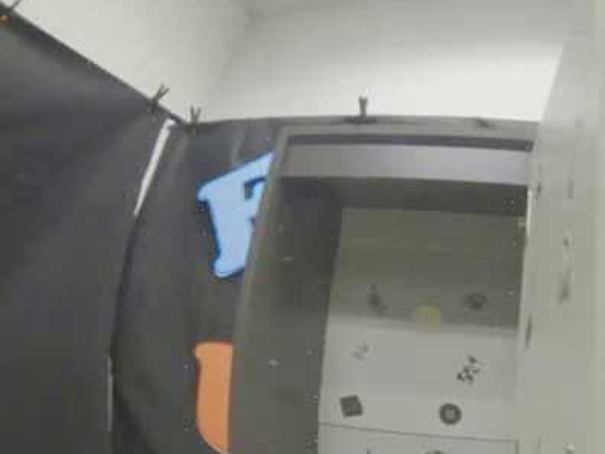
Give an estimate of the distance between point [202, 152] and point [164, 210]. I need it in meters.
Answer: 0.232 meters.
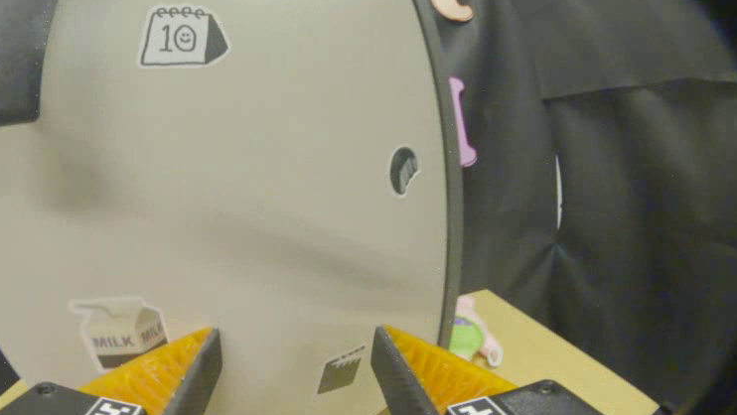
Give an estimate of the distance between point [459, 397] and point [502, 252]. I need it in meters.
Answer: 1.016 meters.
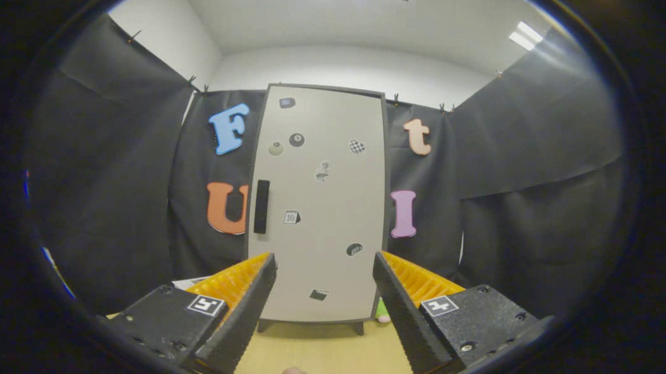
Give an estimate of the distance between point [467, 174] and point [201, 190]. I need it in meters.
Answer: 1.545 meters.
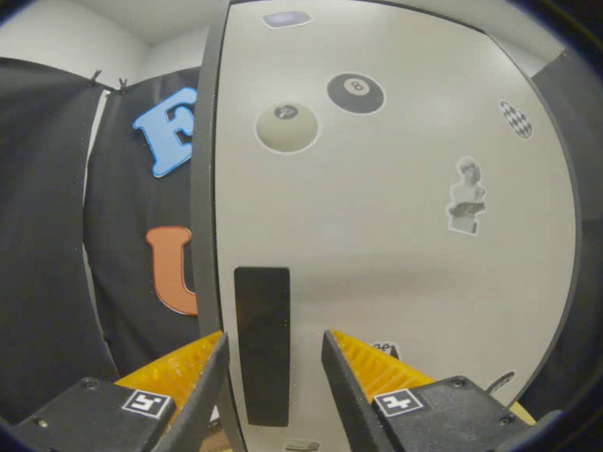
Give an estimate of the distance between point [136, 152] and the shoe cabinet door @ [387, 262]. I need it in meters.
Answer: 0.944 meters.
